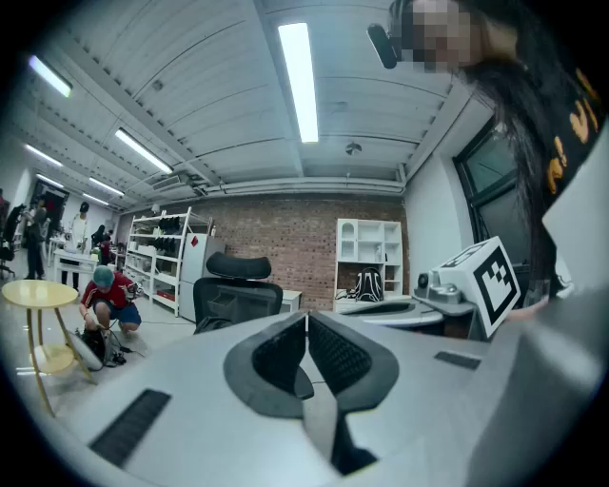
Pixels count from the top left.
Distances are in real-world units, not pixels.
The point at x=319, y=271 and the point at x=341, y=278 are 1.2 ft apart.
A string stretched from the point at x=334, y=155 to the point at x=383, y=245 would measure 5.2 ft.
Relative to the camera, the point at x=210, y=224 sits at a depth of 8.8 ft.
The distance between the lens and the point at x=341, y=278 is 7.2 ft.
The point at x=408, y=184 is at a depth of 6.8 ft.
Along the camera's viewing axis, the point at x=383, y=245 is 6.3 ft out.
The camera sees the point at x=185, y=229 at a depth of 6.8 ft.
